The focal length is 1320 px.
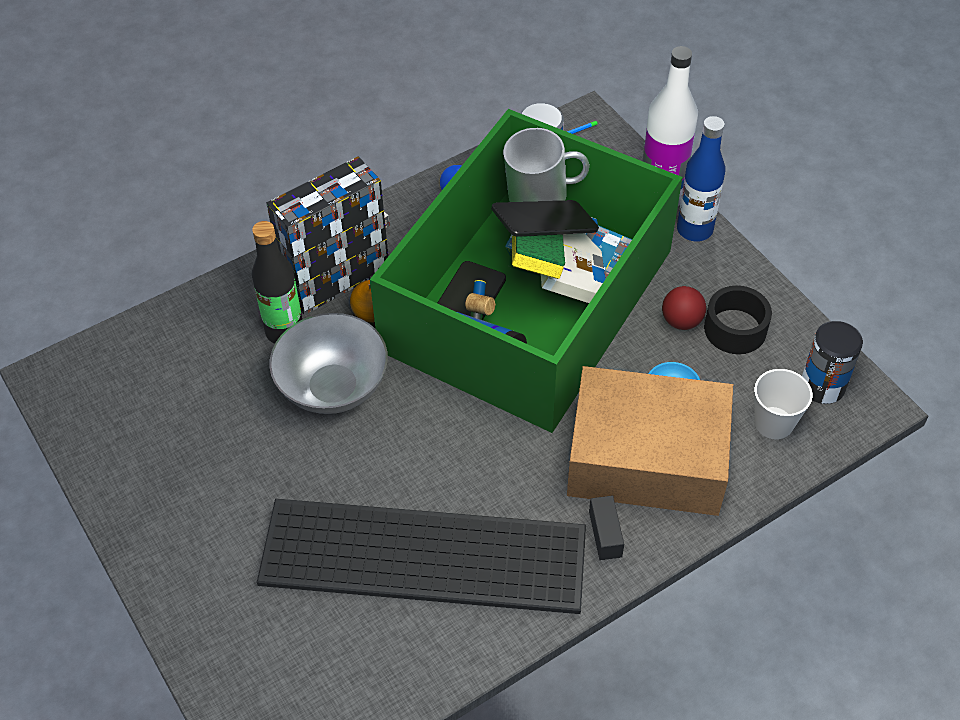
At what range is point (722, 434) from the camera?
1805mm

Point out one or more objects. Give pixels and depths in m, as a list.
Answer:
- box [331, 232]: 1.956 m

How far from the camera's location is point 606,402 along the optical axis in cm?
183.8

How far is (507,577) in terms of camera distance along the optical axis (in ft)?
5.79

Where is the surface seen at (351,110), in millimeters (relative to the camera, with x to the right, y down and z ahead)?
(-354, -686, 3641)

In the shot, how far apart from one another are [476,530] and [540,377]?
0.747ft

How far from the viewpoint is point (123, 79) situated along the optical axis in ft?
12.22

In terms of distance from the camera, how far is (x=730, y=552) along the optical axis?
2.83 metres

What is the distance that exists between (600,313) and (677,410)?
0.18 m

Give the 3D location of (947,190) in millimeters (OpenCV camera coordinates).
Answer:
(1216, -441, 3443)

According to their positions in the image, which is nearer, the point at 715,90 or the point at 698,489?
the point at 698,489

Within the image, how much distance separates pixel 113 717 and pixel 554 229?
1.40 m

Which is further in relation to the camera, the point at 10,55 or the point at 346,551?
the point at 10,55

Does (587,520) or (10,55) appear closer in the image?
(587,520)

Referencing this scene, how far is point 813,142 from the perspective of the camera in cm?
355.1

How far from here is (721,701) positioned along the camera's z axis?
8.638ft

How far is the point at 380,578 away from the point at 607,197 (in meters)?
0.72

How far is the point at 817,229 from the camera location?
11.048ft
